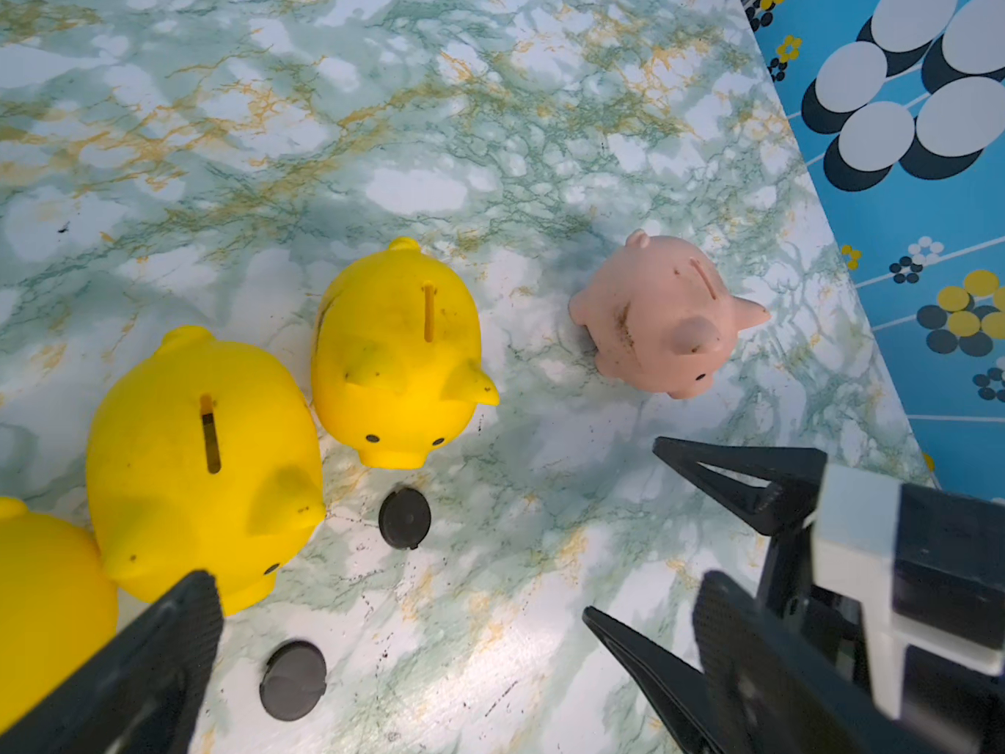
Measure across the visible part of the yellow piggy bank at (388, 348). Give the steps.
Actual size ≈ 10.5 cm
Edges: (333, 281), (458, 434)
Apparent size = √((458 - 333)² + (434 - 281)²) = 198 px
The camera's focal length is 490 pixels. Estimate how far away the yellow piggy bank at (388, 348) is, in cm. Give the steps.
Depth = focal length × actual size / apparent size = 490 × 10.5 / 198 = 26.0 cm
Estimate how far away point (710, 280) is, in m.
0.35
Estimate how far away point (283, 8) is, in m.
0.39
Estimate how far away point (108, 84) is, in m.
0.32
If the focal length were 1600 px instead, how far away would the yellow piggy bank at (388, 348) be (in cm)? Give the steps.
Depth = focal length × actual size / apparent size = 1600 × 10.5 / 198 = 84.8 cm
